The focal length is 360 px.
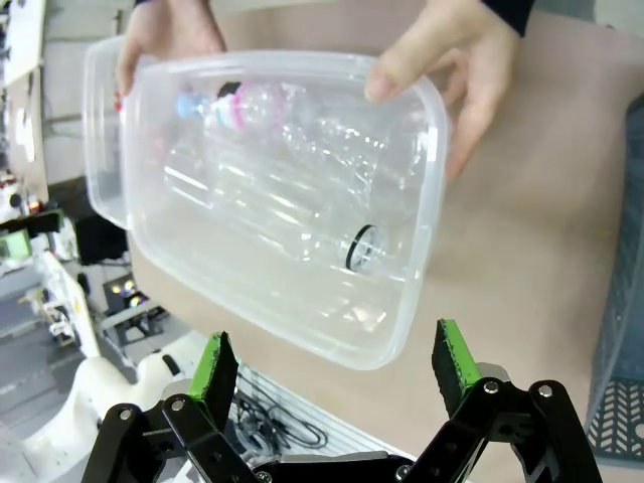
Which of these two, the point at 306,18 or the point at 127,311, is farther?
the point at 127,311

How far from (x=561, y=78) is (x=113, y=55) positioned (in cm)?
68.4

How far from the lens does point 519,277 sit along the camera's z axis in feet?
1.10

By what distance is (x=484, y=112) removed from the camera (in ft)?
0.73

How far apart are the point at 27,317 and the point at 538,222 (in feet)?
19.20

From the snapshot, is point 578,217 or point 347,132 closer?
point 578,217

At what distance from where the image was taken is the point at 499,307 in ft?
1.17

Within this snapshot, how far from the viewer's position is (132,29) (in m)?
0.28

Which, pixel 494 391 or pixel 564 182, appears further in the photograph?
pixel 564 182

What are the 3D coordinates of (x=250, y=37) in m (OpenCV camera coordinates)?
(-0.099, -0.289, 0.438)

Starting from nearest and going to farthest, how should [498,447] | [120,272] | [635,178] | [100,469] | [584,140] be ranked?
[100,469] < [635,178] < [584,140] < [498,447] < [120,272]

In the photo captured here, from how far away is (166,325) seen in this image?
2669 mm

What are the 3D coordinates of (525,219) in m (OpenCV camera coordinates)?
(0.197, -0.028, 0.317)

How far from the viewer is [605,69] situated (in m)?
0.23

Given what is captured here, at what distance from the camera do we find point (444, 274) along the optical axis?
384 millimetres

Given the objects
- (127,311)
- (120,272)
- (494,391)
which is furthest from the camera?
(120,272)

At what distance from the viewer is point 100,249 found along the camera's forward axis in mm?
1606

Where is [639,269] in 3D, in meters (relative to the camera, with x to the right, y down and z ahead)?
(0.212, 0.014, 0.178)

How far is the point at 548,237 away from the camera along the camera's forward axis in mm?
308

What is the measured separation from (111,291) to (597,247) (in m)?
2.52

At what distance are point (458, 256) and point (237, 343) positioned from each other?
44.8 centimetres

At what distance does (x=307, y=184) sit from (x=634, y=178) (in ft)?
1.10

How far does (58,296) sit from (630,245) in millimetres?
2409
